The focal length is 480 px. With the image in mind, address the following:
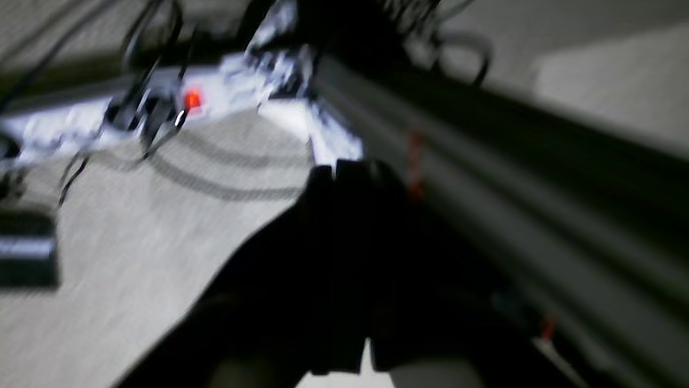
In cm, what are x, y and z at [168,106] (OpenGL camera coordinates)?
(-15.7, 7.7, -43.8)

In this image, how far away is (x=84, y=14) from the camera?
0.457m

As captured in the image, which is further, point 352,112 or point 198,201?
point 198,201

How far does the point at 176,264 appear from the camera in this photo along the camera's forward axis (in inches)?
22.67

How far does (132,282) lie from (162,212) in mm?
101

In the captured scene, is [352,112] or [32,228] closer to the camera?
[352,112]

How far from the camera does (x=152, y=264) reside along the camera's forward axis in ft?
1.867

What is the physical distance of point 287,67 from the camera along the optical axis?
1.451 feet

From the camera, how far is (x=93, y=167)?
511 millimetres

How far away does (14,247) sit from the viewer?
1.651 ft

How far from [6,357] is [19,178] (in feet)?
0.816

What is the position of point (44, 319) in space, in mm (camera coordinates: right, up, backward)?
(-360, -151, -567)

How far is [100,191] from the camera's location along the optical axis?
52.1 cm

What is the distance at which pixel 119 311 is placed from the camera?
584 mm

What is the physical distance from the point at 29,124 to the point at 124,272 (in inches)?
8.27

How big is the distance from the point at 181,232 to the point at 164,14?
233mm

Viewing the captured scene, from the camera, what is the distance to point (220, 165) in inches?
21.21

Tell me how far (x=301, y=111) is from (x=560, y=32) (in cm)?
35.4

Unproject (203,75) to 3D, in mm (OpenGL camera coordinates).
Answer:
(-123, 102, -431)

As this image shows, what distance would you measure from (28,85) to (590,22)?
2.052ft
